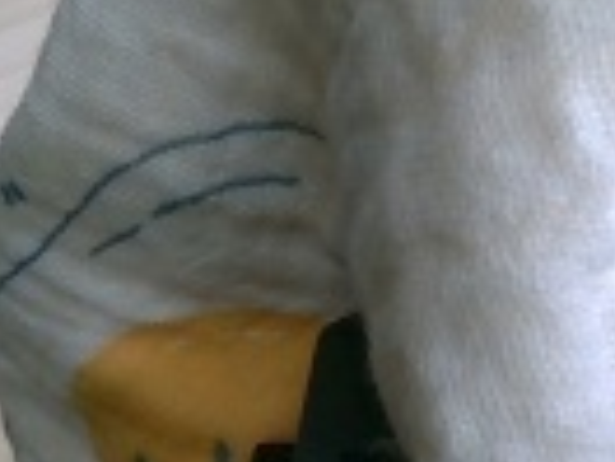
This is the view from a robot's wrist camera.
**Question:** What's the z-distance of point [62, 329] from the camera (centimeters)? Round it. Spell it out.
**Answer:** Eleven centimetres

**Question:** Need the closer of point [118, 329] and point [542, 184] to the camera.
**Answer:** Point [542, 184]

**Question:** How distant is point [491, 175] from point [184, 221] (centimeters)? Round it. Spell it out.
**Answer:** Four centimetres

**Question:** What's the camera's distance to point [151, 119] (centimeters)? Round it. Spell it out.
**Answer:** Ten centimetres

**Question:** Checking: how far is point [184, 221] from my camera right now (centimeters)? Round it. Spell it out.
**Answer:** Ten centimetres

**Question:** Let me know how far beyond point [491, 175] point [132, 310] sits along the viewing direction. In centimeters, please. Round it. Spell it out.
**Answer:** Three centimetres

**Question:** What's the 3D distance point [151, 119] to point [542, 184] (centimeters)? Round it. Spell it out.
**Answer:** Four centimetres

